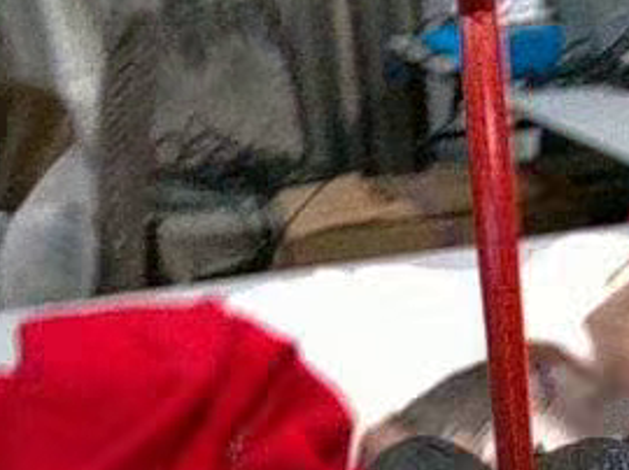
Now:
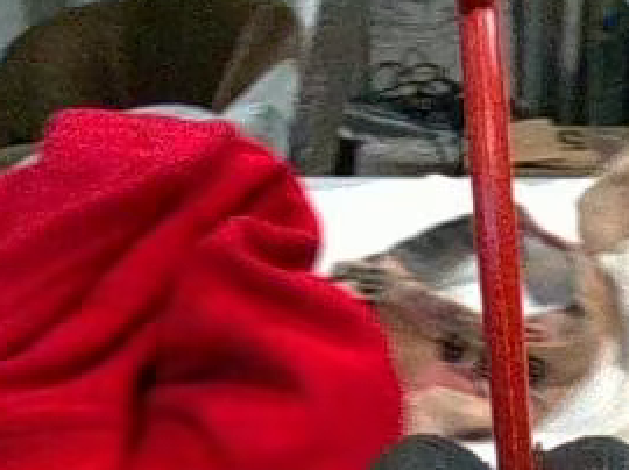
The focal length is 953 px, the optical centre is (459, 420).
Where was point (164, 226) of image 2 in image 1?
[198, 450]
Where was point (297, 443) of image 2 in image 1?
out of view
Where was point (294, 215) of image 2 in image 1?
[314, 396]
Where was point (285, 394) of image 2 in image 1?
out of view
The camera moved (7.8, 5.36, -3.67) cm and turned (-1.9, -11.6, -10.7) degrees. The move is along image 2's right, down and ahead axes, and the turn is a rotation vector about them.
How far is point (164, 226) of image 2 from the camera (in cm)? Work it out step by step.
Same point in image 1: (198, 450)
Lens distortion: small
Corrected for the turn = (198, 450) rotated by (1.9, 11.6, 10.7) degrees = (398, 388)
Parallax in x = 398 − 164 = 234 px
Pixels from centre = 398 − 459 = -61 px
Depth = (focal length × move right − pixels from centre × move ahead) ÷ parallax = (953 × 7.8 − (-61) × (-3.67)) ÷ 234 = (7433.4 − 223.87) ÷ 234 = 7209.53 ÷ 234 = 30.8 cm
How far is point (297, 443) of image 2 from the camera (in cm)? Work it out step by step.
Same point in image 1: out of view, so can't triangulate
Estimated depth ≈ 27.2 cm
